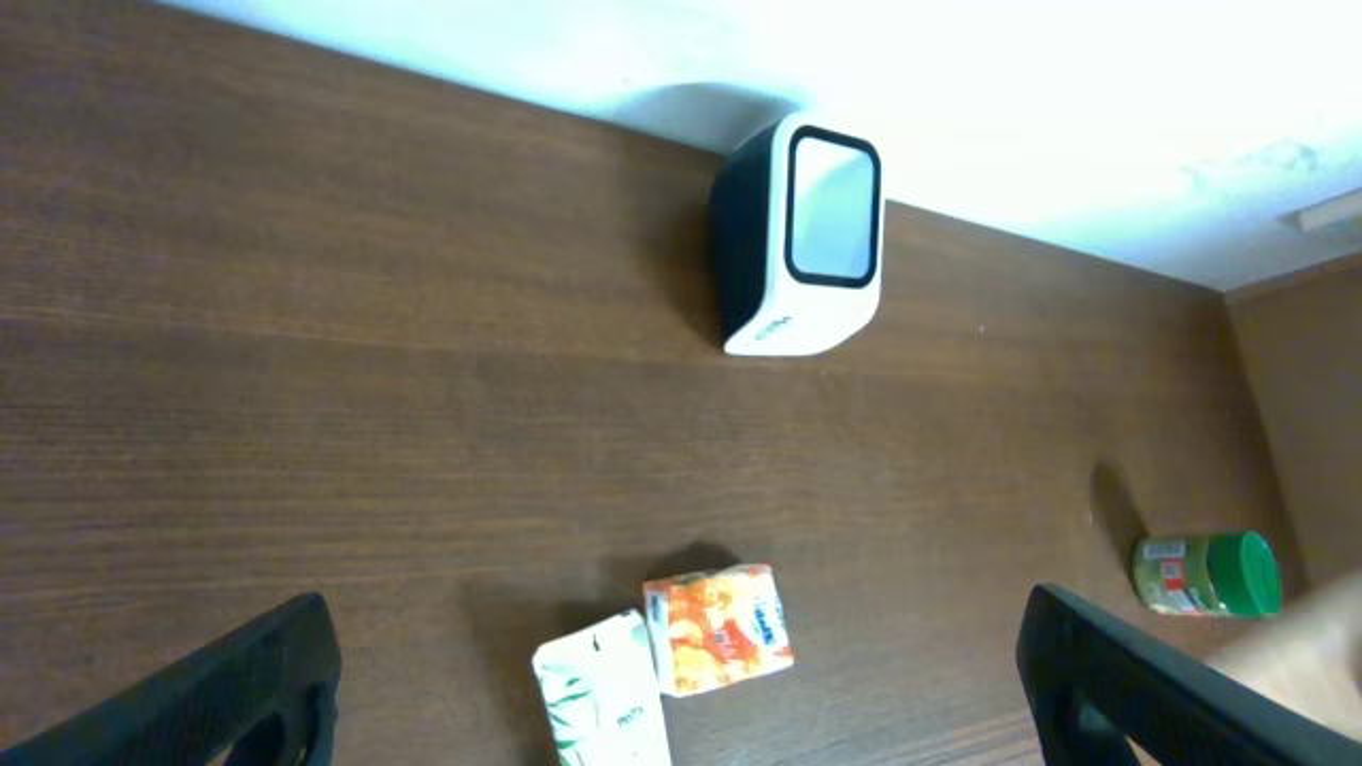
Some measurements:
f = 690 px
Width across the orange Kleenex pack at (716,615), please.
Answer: 2.1in
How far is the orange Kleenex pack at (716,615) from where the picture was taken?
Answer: 13.5in
